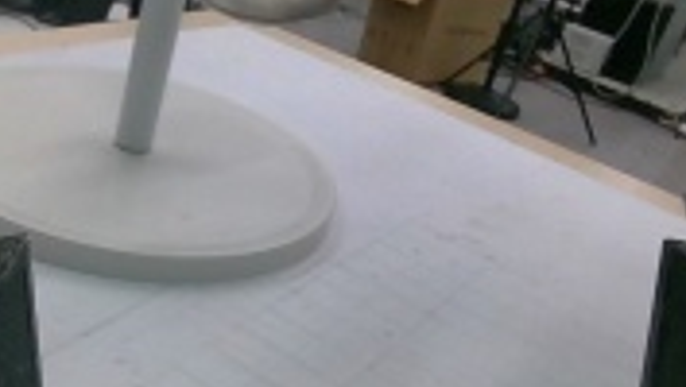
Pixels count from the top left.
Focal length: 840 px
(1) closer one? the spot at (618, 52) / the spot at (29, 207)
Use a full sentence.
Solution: Of the spot at (618, 52) and the spot at (29, 207), the camera is closer to the spot at (29, 207).
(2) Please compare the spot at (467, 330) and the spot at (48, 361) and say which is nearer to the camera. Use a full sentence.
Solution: Of the spot at (467, 330) and the spot at (48, 361), nearest the camera position is the spot at (48, 361).
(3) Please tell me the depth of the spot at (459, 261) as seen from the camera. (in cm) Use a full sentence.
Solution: From where the picture was taken, the spot at (459, 261) is about 42.6 centimetres away.
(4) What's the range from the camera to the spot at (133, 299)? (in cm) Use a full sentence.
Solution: The range from the camera to the spot at (133, 299) is 31.7 centimetres.
